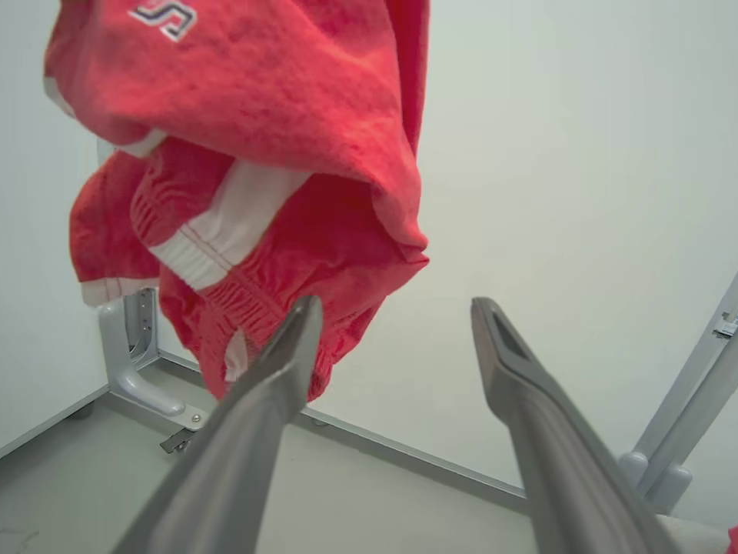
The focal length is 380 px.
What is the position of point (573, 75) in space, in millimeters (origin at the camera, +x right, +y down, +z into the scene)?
(263, -260, 466)

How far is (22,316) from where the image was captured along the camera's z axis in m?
0.55

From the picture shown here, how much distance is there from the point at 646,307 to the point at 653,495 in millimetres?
332

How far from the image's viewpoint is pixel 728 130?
0.43 metres

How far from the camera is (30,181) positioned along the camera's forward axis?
1.650 ft

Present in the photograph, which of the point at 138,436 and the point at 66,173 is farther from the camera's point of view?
the point at 138,436

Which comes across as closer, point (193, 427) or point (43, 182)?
point (43, 182)

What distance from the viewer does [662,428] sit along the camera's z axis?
56.9cm

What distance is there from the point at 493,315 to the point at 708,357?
64.0 centimetres

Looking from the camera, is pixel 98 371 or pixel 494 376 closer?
pixel 494 376

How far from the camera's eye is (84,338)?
0.66 m

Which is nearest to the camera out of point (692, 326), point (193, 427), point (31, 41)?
point (31, 41)

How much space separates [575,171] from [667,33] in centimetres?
18.5

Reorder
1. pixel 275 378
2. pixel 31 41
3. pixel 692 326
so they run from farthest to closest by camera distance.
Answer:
pixel 692 326 → pixel 31 41 → pixel 275 378

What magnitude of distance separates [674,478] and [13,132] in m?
1.07

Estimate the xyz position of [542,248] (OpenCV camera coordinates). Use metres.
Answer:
(0.259, -0.043, 0.549)

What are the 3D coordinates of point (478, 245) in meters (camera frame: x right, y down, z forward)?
(0.171, -0.048, 0.577)

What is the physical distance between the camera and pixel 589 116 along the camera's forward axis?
476 millimetres

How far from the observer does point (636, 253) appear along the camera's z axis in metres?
0.51

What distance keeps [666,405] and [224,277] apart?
0.70 meters

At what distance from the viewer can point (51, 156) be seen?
517mm

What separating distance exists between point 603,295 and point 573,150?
0.714ft

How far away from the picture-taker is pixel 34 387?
0.59m
